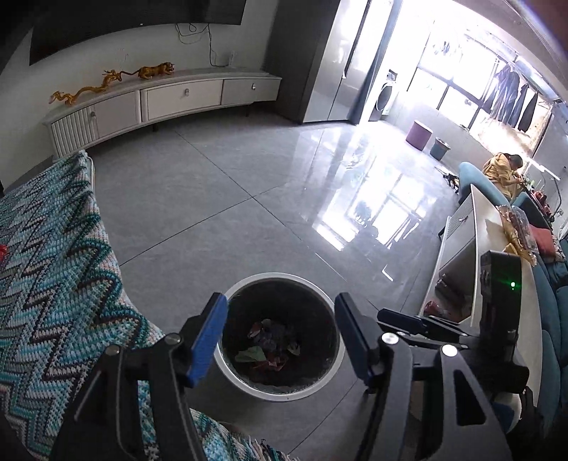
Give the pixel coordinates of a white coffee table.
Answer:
(479, 249)

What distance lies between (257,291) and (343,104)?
2.195m

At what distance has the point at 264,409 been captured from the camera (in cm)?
45.6

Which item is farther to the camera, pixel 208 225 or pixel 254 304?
pixel 208 225

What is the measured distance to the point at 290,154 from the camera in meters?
1.338

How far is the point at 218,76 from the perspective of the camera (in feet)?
3.852

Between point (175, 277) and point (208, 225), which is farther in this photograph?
point (208, 225)

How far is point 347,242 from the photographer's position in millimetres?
935

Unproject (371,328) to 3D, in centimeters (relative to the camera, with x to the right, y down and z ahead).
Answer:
(3.9, 3.9, 8.3)

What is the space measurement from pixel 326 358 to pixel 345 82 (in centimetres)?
219.9

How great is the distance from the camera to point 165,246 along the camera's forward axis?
710 millimetres

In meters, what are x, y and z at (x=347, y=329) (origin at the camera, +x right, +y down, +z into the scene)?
(0.031, 0.042, 0.091)

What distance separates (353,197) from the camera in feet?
3.859

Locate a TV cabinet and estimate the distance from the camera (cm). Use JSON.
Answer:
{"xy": [170, 103], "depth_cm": 108.5}

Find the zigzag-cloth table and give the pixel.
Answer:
[53,284]

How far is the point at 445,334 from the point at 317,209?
90.2 centimetres

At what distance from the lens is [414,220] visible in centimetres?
122.2

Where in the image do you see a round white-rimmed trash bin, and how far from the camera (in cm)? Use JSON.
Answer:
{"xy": [312, 385], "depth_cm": 31.0}

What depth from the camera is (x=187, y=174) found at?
0.990 metres

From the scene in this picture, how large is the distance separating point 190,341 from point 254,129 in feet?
5.473

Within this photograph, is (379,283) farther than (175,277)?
Yes
